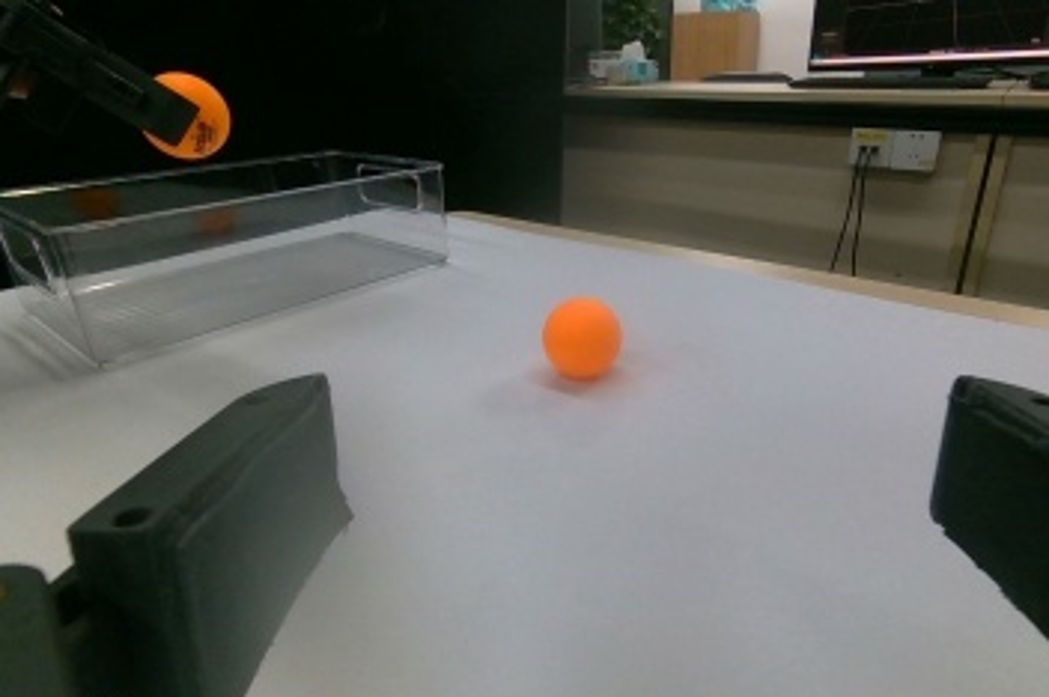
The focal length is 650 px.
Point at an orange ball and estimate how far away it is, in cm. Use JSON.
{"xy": [582, 326], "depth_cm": 31.0}
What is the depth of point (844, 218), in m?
1.492
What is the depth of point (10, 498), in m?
0.248
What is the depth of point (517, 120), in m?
1.250
